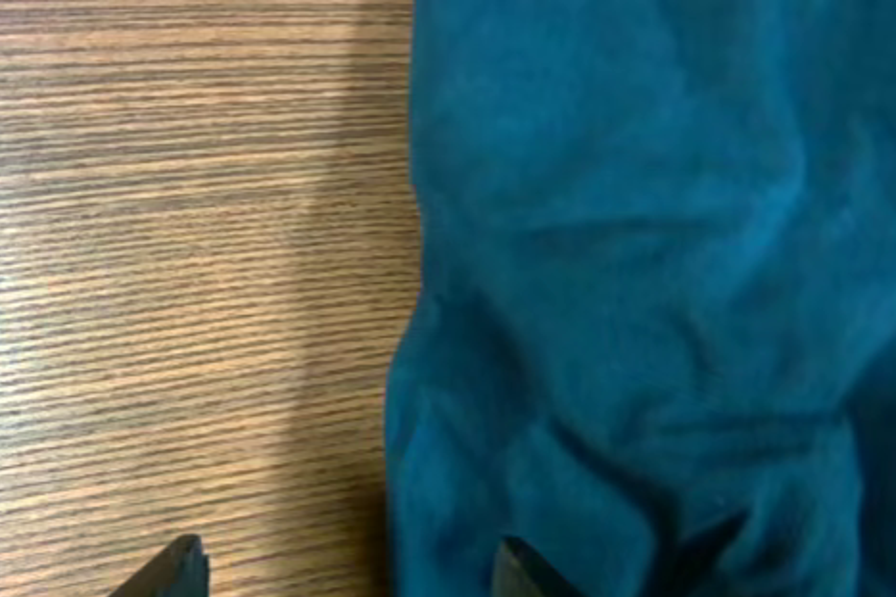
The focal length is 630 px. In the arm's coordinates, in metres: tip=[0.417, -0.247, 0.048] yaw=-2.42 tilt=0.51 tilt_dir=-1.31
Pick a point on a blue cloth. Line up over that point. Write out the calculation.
Blue cloth: at (676, 409)
Where the gripper would land: (295, 483)
Offset right in the picture ≈ 0.105 m
Offset up in the picture ≈ 0.017 m
Picture right, in the arm's axes = (cos(yaw), sin(yaw)) = (cos(-2.42), sin(-2.42)) = (-0.751, -0.661)
Picture up, in the arm's axes = (-sin(yaw), cos(yaw)) = (0.661, -0.751)
Move = offset right × picture right + offset up × picture up = 0.105 × (-0.751, -0.661) + 0.017 × (0.661, -0.751) = (-0.068, -0.082) m
Goal = tip + move = (0.417, -0.247) + (-0.068, -0.082) = (0.349, -0.329) m
Length of the move = √((-0.068)² + (-0.082)²) = 0.107 m
Already lined up (within 0.02 m)? 0.107 ≥ 0.02, so no
